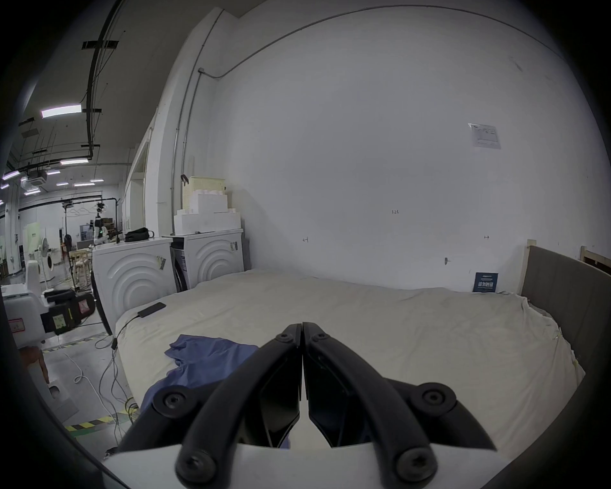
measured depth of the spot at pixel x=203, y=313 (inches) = 28
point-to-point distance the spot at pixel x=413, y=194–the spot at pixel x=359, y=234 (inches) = 17
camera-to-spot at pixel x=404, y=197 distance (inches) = 38
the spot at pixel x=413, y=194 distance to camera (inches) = 37
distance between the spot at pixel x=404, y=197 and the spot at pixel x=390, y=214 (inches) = 5
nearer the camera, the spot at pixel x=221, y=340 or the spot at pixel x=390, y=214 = spot at pixel x=221, y=340
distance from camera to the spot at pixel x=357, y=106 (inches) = 40
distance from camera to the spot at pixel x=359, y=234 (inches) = 45
